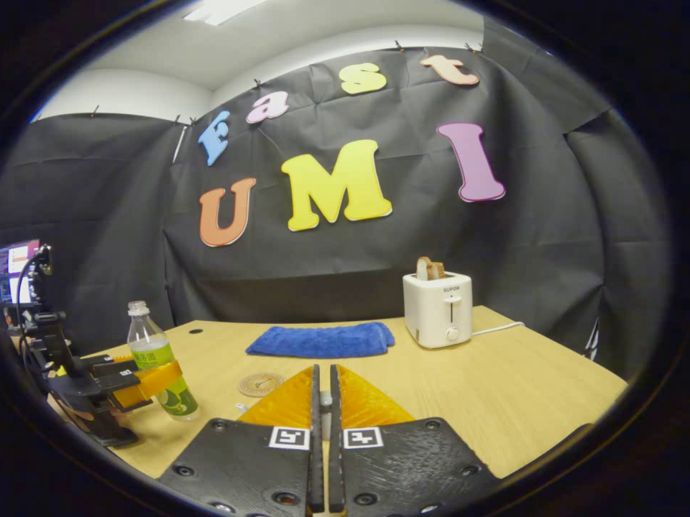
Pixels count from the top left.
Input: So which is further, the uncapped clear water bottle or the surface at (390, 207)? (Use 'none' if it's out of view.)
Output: none
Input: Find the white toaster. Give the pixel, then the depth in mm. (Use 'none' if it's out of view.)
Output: (438, 308), 436 millimetres
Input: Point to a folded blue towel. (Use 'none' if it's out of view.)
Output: (321, 339)
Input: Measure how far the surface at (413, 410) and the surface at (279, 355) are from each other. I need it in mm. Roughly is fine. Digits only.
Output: 358
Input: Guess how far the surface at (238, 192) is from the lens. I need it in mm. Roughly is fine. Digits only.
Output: 851
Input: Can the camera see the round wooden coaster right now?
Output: yes
